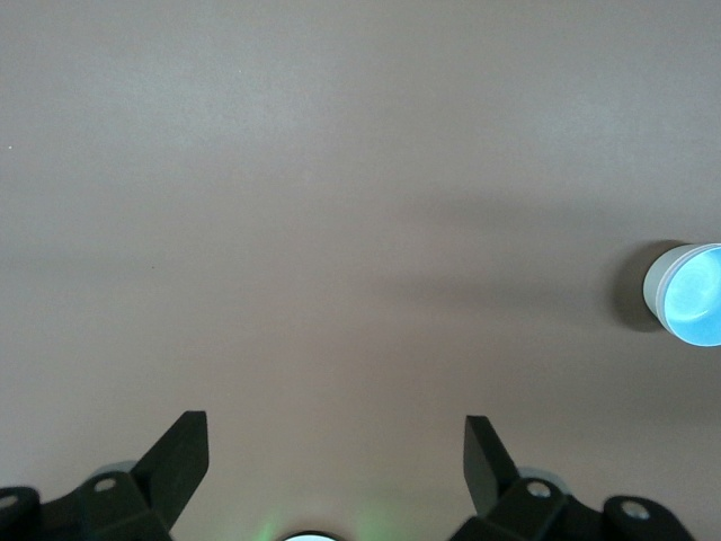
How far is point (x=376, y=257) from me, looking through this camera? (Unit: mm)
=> 536 mm.
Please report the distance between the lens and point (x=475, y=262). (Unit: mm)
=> 537 mm.
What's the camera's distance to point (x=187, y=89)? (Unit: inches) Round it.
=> 19 in.
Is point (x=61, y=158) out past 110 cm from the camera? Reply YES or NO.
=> NO.
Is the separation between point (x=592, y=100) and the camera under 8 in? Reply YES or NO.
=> NO.
